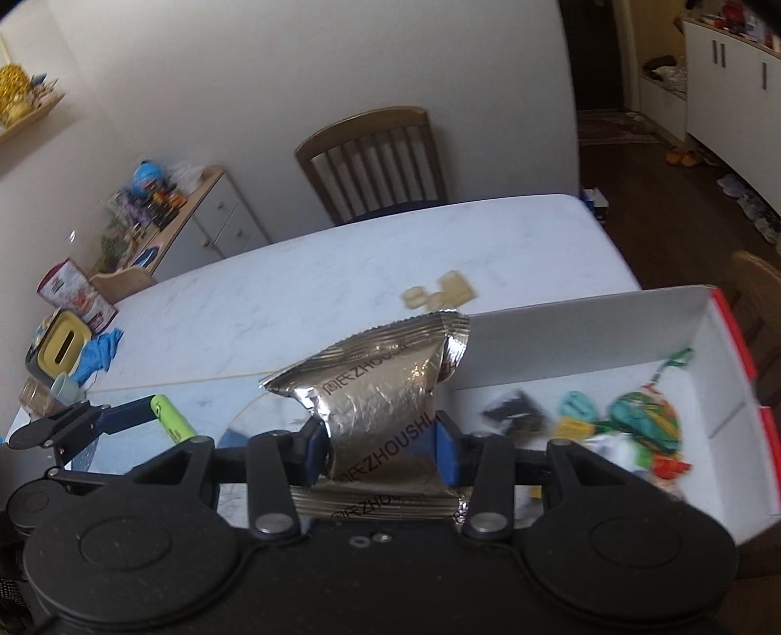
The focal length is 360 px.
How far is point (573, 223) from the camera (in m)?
0.466
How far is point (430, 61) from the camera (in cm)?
88.5
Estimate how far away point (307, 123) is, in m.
1.064
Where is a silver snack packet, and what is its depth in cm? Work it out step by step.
Pixel: (370, 384)
Edge pixels: (358, 490), (365, 331)
Apparent span = √((365 − 358)² + (490 − 331)²) = 159 px
True span ≈ 6.1 cm
Depth = focal length × true span / apparent span = 360 × 6.1 / 159 = 13.8 cm
